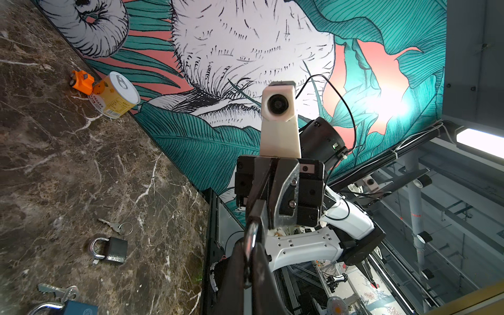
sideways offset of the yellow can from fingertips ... Left 10.5 inches.
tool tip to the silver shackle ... 0.4 inches.
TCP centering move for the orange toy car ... Left 12.6 inches and up 1.9 inches.
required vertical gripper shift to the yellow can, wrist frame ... Up 0.8 inches.
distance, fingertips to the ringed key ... 11.7 inches.
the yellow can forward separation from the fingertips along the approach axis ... 12.7 inches.
